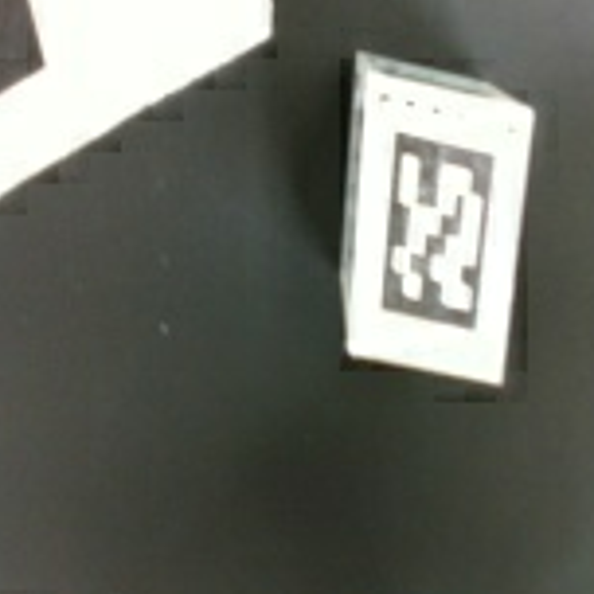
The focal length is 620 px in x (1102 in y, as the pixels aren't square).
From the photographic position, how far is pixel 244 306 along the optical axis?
15.0 cm

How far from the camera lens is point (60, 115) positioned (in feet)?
0.476

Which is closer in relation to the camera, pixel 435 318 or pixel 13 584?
pixel 435 318

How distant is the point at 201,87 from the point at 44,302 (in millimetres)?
47

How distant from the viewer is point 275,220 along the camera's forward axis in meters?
0.147

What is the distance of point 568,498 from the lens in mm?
154

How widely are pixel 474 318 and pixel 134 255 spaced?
7.9 cm

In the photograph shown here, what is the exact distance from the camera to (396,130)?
113 millimetres

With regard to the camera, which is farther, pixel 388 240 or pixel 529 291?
pixel 529 291

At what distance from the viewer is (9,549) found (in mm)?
161

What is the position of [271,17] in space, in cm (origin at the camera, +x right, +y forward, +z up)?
(-0.6, 14.1, 3.5)

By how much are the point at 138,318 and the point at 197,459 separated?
24mm

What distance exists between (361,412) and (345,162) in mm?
35

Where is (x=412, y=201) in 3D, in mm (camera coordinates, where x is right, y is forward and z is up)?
(22, 115, 10)

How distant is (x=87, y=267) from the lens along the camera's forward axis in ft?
0.492

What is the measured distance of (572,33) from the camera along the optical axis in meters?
0.138

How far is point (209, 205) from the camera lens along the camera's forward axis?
147 millimetres

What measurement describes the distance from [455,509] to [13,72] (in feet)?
0.392

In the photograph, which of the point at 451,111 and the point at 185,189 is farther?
the point at 185,189

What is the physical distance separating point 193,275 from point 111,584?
5.1 centimetres

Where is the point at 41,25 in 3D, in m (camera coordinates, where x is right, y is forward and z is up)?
(-0.056, 0.142, 0.033)
